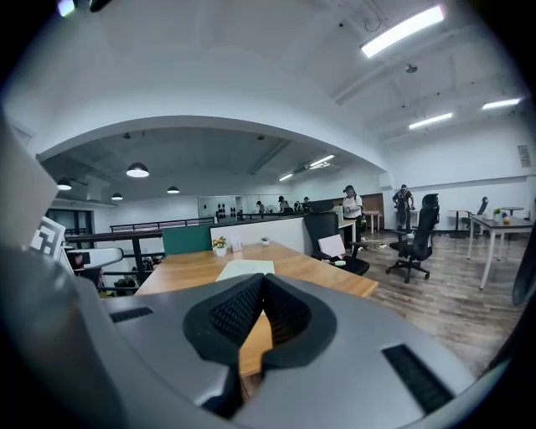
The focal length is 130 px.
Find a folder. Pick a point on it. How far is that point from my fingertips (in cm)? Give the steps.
Where the fingertips would meet: pixel (258, 270), depth ≈ 10.7 cm
Folder: pixel (245, 269), depth ≈ 54.6 cm
Forward = object depth - fingertip depth = 54.6 - 10.7 = 43.9 cm
Right of the fingertips ≈ -8.7 cm
Down from the fingertips ≈ 21.3 cm
Total distance = sqrt(forward^2 + right^2 + down^2) = sqrt(43.9^2 + (-8.7)^2 + 21.3^2) = 49.6 cm
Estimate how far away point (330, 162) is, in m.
4.956
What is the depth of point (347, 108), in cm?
226.0
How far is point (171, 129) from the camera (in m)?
2.714
